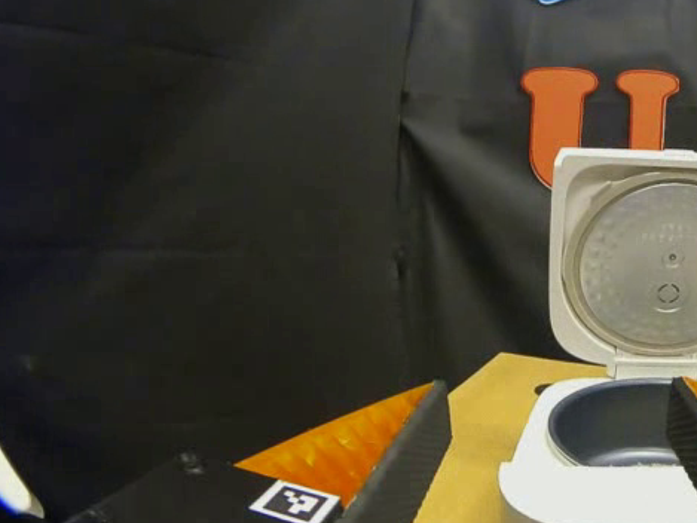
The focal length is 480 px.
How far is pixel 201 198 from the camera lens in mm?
748

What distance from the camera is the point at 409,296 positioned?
105.2cm

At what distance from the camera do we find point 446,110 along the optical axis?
93.6cm

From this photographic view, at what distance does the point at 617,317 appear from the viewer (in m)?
0.399

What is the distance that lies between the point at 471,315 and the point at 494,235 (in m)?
0.208

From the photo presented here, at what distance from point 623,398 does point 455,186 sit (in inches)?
25.64

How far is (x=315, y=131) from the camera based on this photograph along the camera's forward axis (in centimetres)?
85.5

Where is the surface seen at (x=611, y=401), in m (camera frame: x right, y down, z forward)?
(0.237, 0.167, 0.398)

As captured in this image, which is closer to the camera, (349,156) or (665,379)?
(665,379)

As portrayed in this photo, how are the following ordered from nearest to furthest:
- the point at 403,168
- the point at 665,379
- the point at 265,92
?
the point at 665,379
the point at 265,92
the point at 403,168

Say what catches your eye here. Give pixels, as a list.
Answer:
- cooker (616, 516)

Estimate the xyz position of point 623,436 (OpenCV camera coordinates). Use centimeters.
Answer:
(25.7, 22.2, 40.9)

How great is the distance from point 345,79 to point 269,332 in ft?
1.787

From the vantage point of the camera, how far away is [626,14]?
2.321 ft

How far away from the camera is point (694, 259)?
0.339 meters

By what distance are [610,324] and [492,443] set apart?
0.834 ft

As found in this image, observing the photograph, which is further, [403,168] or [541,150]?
[403,168]

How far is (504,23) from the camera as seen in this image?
0.857 metres
